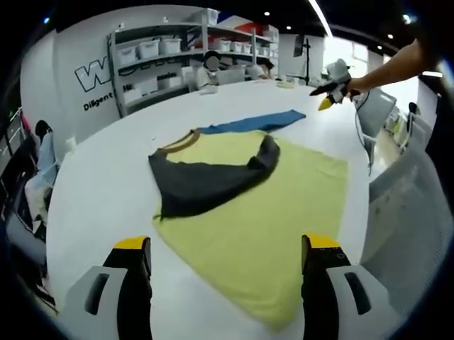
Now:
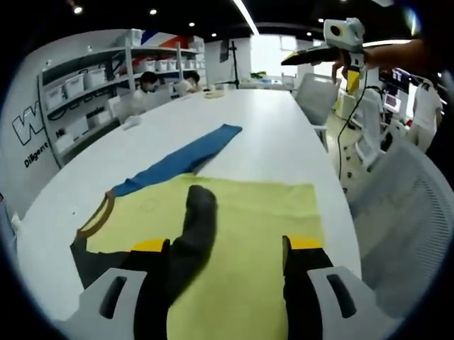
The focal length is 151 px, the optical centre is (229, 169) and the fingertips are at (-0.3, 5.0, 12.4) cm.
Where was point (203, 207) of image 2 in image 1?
[272, 149]
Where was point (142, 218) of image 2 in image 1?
[224, 148]
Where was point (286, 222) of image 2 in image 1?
[322, 176]
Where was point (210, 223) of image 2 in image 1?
[274, 159]
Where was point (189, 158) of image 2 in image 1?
[264, 123]
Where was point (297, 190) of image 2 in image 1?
[335, 161]
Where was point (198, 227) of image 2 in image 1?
[266, 157]
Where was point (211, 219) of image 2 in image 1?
[275, 157]
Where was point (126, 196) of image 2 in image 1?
[210, 134]
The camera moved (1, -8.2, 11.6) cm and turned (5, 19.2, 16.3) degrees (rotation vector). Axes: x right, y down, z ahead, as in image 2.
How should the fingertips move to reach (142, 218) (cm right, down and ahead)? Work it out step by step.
Match in image 1: (224, 148)
Lens distortion: too large to triangulate
Depth: about 21.8 cm
Right of the camera: about -14.9 cm
Down from the camera: about 8.4 cm
Offset = (right, down, depth) - fingertips = (-14.9, 8.4, 21.8) - (-0.3, 5.0, 12.4) = (-14.6, 3.4, 9.4) cm
Would closing now pinch that exact spot? no
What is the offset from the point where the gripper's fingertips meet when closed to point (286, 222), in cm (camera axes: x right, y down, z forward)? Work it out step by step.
Match in image 1: (322, 176)
Lens distortion: too large to triangulate
Depth: about 20.2 cm
Right of the camera: about 8.4 cm
Down from the camera: about 7.9 cm
Offset = (right, down, depth) - fingertips = (8.4, 7.9, 20.2) - (-0.3, 5.0, 12.4) = (8.7, 2.9, 7.8) cm
Would closing now pinch that exact spot? no
